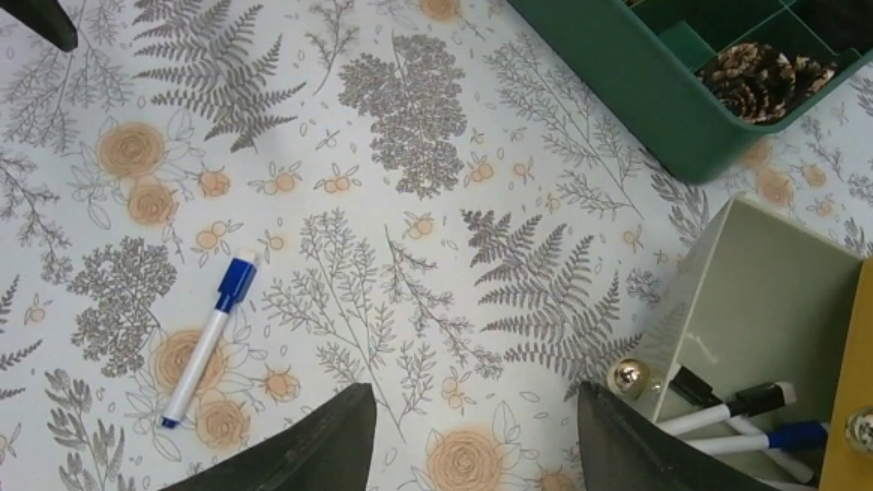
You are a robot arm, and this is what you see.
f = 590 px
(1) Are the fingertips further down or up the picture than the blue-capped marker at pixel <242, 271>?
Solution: In the picture, the fingertips appear further down.
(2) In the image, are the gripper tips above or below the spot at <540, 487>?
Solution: The gripper tips appear above the spot at <540, 487> in the image.
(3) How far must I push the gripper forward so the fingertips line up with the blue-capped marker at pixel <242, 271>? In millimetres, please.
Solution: Close to 165 millimetres.
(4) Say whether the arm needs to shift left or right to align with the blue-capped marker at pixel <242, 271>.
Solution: Left for the blue-capped marker at pixel <242, 271>.
